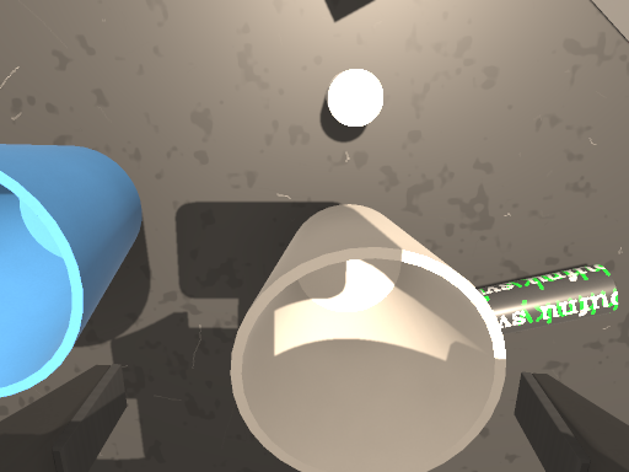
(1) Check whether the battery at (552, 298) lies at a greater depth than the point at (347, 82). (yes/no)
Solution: Yes
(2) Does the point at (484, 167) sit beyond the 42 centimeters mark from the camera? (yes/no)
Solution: No
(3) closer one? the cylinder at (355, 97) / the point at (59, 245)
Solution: The point at (59, 245)
